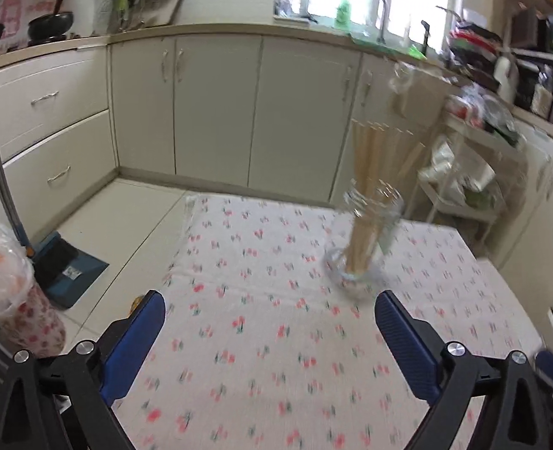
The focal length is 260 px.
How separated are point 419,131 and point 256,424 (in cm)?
104.7

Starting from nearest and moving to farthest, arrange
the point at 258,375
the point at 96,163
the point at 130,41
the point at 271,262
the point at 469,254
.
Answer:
the point at 258,375 < the point at 271,262 < the point at 469,254 < the point at 130,41 < the point at 96,163

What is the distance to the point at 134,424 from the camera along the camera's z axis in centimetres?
14.6

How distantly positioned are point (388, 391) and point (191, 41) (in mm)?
1183

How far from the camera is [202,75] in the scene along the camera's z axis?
0.906 m

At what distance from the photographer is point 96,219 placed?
0.976 m

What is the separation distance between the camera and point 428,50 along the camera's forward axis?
113.2 cm

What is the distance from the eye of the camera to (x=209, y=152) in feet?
3.669

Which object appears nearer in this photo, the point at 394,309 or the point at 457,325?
the point at 394,309

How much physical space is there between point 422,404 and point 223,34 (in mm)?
1155

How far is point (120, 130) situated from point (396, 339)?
1.414 m

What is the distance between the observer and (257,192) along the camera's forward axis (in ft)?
3.950

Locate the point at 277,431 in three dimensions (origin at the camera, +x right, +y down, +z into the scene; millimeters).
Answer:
(3, 175, 171)

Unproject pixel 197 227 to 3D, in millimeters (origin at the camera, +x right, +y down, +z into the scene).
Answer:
(-114, 5, 369)

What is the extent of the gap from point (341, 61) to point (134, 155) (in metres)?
1.068

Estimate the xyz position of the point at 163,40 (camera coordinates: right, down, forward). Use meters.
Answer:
(-0.468, -0.773, 0.818)

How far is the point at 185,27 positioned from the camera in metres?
0.785

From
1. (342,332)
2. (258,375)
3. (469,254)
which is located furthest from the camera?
(469,254)

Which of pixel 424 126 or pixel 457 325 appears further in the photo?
pixel 424 126

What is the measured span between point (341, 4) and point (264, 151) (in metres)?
1.006

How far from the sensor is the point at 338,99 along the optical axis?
89.3cm

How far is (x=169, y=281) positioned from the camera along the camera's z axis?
0.285 metres

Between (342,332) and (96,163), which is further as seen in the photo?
(96,163)
